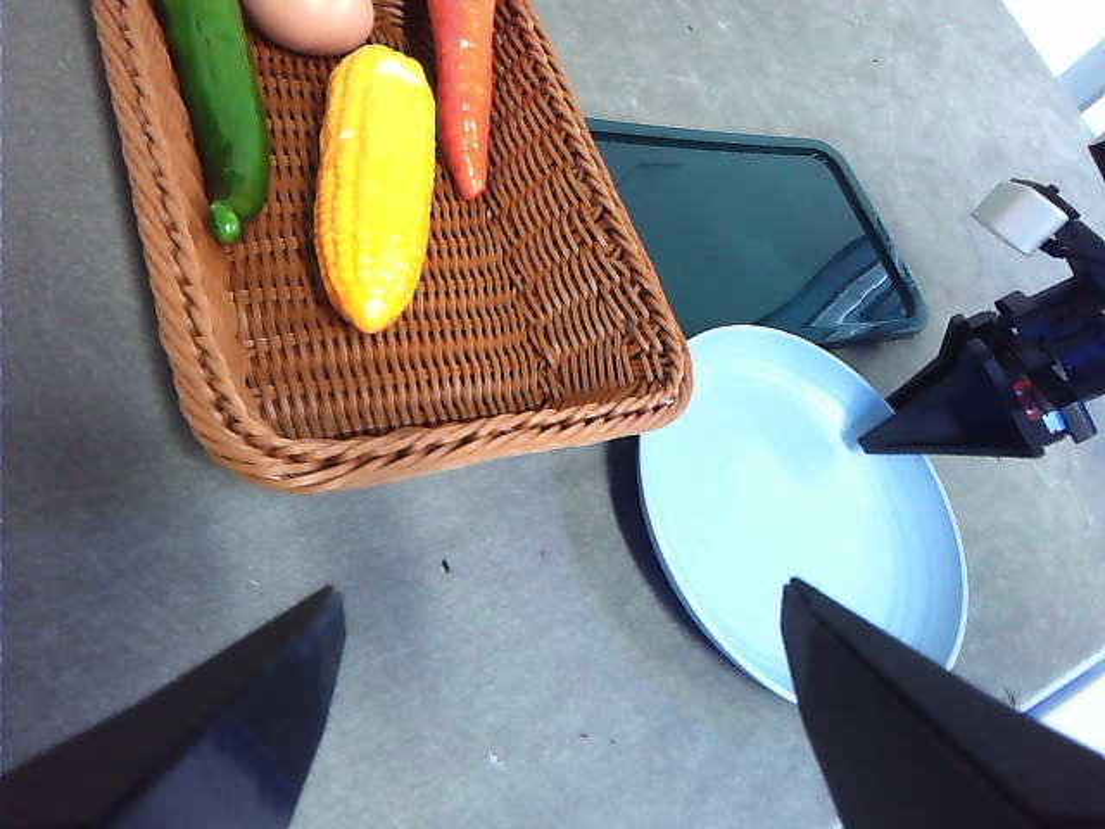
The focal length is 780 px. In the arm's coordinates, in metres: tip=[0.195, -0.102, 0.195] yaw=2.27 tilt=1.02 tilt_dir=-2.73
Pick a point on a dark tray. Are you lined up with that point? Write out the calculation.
Dark tray: at (743, 227)
Where the gripper would land if lowered vertically: (339, 788)
Gap right in the picture ≈ 0.200 m
Gap up in the picture ≈ 0.337 m
Picture right, in the arm's axes = (cos(yaw), sin(yaw)) = (cos(2.27), sin(2.27)) = (-0.644, 0.765)
Picture up, in the arm's axes = (-sin(yaw), cos(yaw)) = (-0.765, -0.644)
Move = gap right × picture right + gap up × picture up = 0.200 × (-0.644, 0.765) + 0.337 × (-0.765, -0.644) = (-0.387, -0.064) m
Goal = tip + move = (0.195, -0.102) + (-0.387, -0.064) = (-0.192, -0.166) m
Length of the move = √((-0.387)² + (-0.064)²) = 0.392 m
Lined up (within 0.02 m)? 0.392 ≥ 0.02, so no
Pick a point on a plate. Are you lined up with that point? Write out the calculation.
Plate: at (777, 501)
Where the gripper would land if lowered vertically: (339, 788)
Gap right in the picture ≈ 0.202 m
Gap up in the picture ≈ 0.147 m
Picture right, in the arm's axes = (cos(yaw), sin(yaw)) = (cos(2.27), sin(2.27)) = (-0.644, 0.765)
Picture up, in the arm's axes = (-sin(yaw), cos(yaw)) = (-0.765, -0.644)
Move = gap right × picture right + gap up × picture up = 0.202 × (-0.644, 0.765) + 0.147 × (-0.765, -0.644) = (-0.243, 0.060) m
Goal = tip + move = (0.195, -0.102) + (-0.243, 0.060) = (-0.048, -0.042) m
Length of the move = √((-0.243)² + 0.060²) = 0.250 m
Lined up (within 0.02 m)? 0.250 ≥ 0.02, so no
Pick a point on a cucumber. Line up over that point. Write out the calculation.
Cucumber: at (221, 107)
Where the gripper would land if lowered vertically: (339, 788)
Gap right in the picture ≈ -0.094 m
Gap up in the picture ≈ 0.233 m
Picture right, in the arm's axes = (cos(yaw), sin(yaw)) = (cos(2.27), sin(2.27)) = (-0.644, 0.765)
Picture up, in the arm's axes = (-sin(yaw), cos(yaw)) = (-0.765, -0.644)
Move = gap right × picture right + gap up × picture up = -0.094 × (-0.644, 0.765) + 0.233 × (-0.765, -0.644) = (-0.118, -0.222) m
Goal = tip + move = (0.195, -0.102) + (-0.118, -0.222) = (0.077, -0.324) m
Length of the move = √((-0.118)² + (-0.222)²) = 0.251 m
Lined up already (within 0.02 m)? 0.251 ≥ 0.02, so no
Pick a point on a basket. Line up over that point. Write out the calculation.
Basket: at (587, 330)
Where the gripper would land if lowered vertically: (339, 788)
Gap right in the picture ≈ 0.072 m
Gap up in the picture ≈ 0.185 m
Picture right, in the arm's axes = (cos(yaw), sin(yaw)) = (cos(2.27), sin(2.27)) = (-0.644, 0.765)
Picture up, in the arm's axes = (-sin(yaw), cos(yaw)) = (-0.765, -0.644)
Move = gap right × picture right + gap up × picture up = 0.072 × (-0.644, 0.765) + 0.185 × (-0.765, -0.644) = (-0.188, -0.064) m
Goal = tip + move = (0.195, -0.102) + (-0.188, -0.064) = (0.007, -0.166) m
Length of the move = √((-0.188)² + (-0.064)²) = 0.199 m
Lined up already (within 0.02 m)? 0.199 ≥ 0.02, so no
